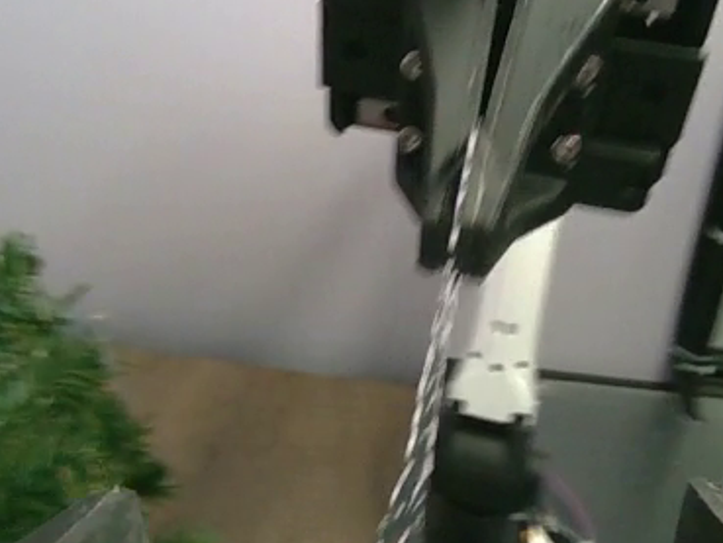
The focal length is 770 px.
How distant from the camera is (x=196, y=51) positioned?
0.818 m

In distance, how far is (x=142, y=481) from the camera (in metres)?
0.356

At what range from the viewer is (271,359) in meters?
0.953

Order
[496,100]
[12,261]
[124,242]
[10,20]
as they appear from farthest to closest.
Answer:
1. [124,242]
2. [10,20]
3. [12,261]
4. [496,100]

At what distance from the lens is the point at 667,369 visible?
2.919 feet

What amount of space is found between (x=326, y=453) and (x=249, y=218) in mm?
287

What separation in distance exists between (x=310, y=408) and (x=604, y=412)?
325 millimetres

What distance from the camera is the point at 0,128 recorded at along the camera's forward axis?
88.6cm

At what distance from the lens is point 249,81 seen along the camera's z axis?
0.822 m

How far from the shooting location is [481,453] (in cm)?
54.9

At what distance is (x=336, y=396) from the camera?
844 millimetres

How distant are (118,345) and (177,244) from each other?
13.6 centimetres

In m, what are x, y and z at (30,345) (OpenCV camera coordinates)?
(-0.130, 0.029, 0.309)

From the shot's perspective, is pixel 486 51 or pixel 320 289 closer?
pixel 486 51

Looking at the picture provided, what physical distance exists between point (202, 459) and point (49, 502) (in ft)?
1.465

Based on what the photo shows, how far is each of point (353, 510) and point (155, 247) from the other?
408 millimetres

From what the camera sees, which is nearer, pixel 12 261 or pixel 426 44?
pixel 426 44

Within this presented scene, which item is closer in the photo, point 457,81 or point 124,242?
point 457,81

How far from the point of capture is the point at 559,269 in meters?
0.864

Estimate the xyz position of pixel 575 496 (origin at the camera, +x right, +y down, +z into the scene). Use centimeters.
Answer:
(20.1, 21.2, 71.4)

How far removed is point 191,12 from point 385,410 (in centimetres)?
46.5

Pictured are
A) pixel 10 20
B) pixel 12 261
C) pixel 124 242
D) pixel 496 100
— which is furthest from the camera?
pixel 124 242

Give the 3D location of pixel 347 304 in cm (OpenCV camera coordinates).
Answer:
(-1.5, 3.9, 91.0)
